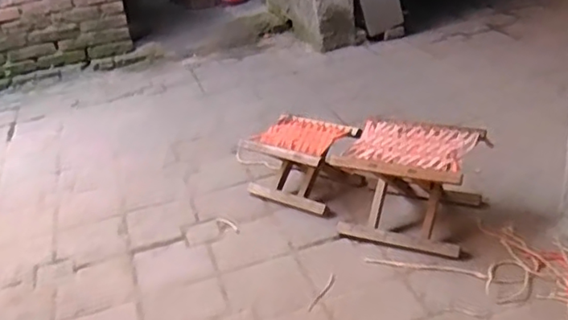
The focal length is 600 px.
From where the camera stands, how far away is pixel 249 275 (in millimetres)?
1528

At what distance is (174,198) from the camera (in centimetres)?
189.2

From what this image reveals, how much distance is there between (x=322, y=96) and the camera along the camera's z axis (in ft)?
8.193

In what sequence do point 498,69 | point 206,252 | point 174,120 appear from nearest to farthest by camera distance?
point 206,252 < point 174,120 < point 498,69

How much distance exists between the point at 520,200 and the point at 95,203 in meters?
1.298

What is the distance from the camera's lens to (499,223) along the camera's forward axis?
1.602m

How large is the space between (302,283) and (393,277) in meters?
0.220

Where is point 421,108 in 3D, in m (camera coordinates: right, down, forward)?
(0.548, -0.207, 2.413)

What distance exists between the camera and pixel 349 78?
8.813 feet

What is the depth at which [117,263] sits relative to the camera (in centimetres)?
166.2

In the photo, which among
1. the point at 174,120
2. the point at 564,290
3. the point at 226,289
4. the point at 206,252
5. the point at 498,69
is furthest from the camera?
the point at 498,69

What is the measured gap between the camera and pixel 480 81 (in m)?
2.703

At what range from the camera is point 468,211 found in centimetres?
165.6

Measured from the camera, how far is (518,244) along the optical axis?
59.56 inches

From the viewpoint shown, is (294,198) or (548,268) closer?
(548,268)

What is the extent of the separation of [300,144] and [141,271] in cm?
56.4

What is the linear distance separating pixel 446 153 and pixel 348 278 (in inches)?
15.63

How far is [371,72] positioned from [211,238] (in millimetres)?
1384

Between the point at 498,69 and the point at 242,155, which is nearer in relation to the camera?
the point at 242,155

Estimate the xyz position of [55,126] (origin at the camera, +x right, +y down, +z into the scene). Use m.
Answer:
(-0.983, -0.143, 2.594)

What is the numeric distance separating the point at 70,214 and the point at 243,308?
0.796 metres

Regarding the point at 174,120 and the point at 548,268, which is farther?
the point at 174,120

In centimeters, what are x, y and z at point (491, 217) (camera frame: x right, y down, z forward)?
(56.1, 15.5, 162.7)
